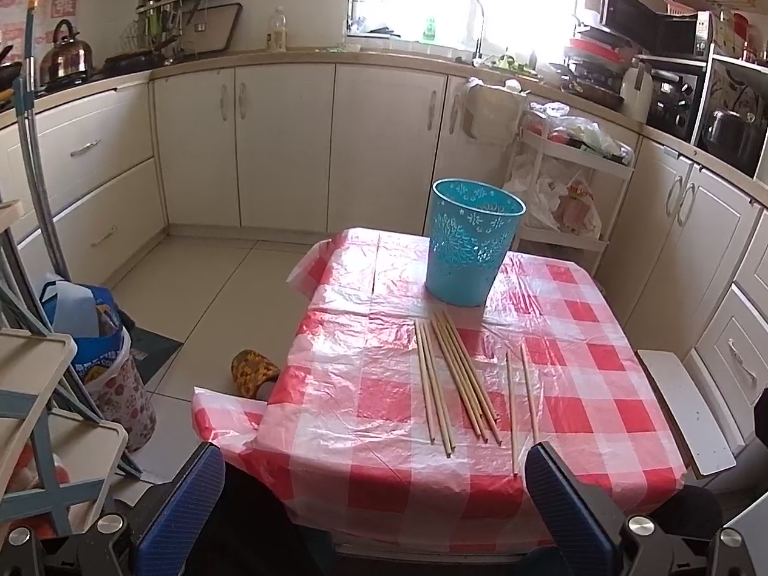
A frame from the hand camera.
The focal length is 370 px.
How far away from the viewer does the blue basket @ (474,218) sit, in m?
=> Approx. 0.438 m.
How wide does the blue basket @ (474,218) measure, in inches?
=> Approx. 4.4 in.
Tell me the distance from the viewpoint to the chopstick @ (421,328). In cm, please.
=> Approx. 48.9 cm.
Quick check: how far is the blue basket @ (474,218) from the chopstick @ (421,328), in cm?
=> Approx. 15.8 cm.
